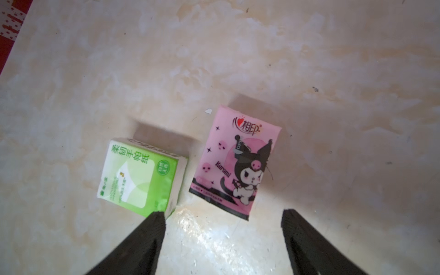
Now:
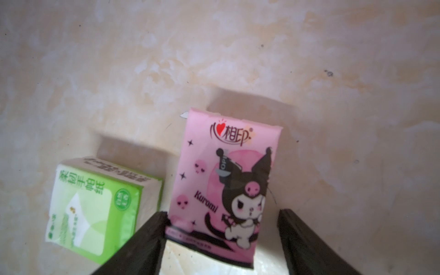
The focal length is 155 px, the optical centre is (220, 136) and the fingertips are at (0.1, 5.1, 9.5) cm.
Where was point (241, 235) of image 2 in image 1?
[244, 194]
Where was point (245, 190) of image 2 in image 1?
[251, 165]
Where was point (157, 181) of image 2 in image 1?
[185, 159]
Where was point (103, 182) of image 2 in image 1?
[148, 154]
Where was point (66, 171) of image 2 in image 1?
[117, 145]
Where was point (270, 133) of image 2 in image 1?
[273, 130]
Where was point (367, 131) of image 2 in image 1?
[338, 132]
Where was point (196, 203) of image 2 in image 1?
[216, 170]
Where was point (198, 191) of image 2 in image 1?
[219, 162]
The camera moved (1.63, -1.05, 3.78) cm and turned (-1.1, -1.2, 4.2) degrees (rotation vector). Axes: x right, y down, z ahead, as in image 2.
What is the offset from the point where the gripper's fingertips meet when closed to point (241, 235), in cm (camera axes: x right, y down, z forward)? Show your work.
Match in image 1: (244, 194)
Lens distortion: small
Corrected for the turn = (244, 194) rotated by (1.1, 1.2, -4.2) degrees = (251, 189)
Shift in y = 189 − 235 = -46 px
Pixels from centre = 189 − 136 = 53 px
Depth = (focal length × move down − pixels from centre × move ahead) / shift = (155 × (-1.05) − 53 × 3.78) / (-46) = (-162.75 − 200.34) / (-46) = -363.09 / (-46) = 7.9 cm
Right of the camera ≈ 1.1 cm
Down from the camera ≈ 4.7 cm
Offset = (right, down, depth) − fingertips = (1.1, 4.7, 7.9) − (0.1, 5.1, 9.5) = (1.0, -0.4, -1.6) cm
Between the fingers? maybe
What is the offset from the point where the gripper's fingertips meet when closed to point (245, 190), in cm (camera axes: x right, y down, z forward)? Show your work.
Match in image 1: (251, 165)
Lens distortion: small
Corrected for the turn = (251, 165) rotated by (1.1, 1.2, -4.2) degrees = (256, 160)
Shift in y = 160 − 190 = -30 px
Pixels from centre = 160 − 136 = 24 px
Depth = (focal length × move down − pixels from centre × move ahead) / shift = (155 × (-1.05) − 24 × 3.78) / (-30) = (-162.75 − 90.72) / (-30) = -253.47 / (-30) = 8.4 cm
Right of the camera ≈ 1.4 cm
Down from the camera ≈ 2.8 cm
Offset = (right, down, depth) − fingertips = (1.4, 2.8, 8.4) − (0.1, 5.1, 9.5) = (1.3, -2.3, -1.1) cm
Between the fingers? no
